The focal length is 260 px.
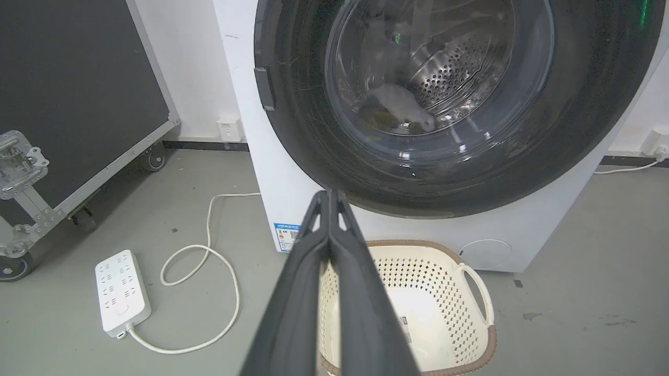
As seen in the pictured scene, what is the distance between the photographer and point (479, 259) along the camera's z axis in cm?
58.3

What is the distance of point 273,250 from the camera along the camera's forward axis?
0.717 meters

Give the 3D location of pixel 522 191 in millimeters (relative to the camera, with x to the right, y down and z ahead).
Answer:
(301, 15, 398)

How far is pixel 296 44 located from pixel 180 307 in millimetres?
638

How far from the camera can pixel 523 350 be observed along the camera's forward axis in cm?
49.4

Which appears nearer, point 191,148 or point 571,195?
point 571,195

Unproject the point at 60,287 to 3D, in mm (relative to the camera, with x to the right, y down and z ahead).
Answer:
(-748, 290, 658)

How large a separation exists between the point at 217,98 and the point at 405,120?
88.6 cm

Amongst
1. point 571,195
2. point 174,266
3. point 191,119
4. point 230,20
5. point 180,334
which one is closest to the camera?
point 230,20

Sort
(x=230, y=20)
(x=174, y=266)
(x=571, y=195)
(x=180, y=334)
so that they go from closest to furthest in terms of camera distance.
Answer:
(x=230, y=20) < (x=571, y=195) < (x=180, y=334) < (x=174, y=266)

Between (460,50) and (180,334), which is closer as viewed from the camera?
(460,50)

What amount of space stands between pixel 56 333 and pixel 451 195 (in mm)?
930

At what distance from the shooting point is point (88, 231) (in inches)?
32.31

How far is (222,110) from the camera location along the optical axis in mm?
1077

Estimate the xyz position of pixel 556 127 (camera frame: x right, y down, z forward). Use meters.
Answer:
(0.306, -0.075, 0.337)

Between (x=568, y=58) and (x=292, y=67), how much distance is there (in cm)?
35.3

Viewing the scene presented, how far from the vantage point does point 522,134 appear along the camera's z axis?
0.361 metres

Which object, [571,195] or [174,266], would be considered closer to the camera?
[571,195]

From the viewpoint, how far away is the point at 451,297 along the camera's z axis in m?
0.513

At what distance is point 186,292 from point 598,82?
872 millimetres

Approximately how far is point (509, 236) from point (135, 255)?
981 millimetres

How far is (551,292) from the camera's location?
1.902ft

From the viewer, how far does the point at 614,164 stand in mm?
924
